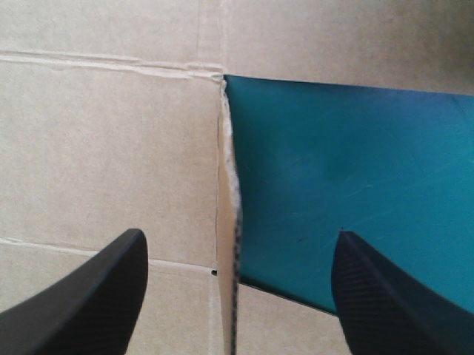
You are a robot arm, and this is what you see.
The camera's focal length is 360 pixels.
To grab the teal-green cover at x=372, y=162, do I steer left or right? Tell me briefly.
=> Right, no doubt.
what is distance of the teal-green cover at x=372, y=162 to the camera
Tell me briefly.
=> Approximately 15.0 centimetres.
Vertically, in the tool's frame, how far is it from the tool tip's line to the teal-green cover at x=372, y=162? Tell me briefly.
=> 2.0 centimetres up in the tool frame.
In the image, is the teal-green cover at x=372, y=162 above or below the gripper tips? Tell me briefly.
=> The teal-green cover at x=372, y=162 appears above the gripper tips in the image.
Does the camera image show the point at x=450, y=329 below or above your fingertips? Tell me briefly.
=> In the camera image, the point at x=450, y=329 is below the fingertips.
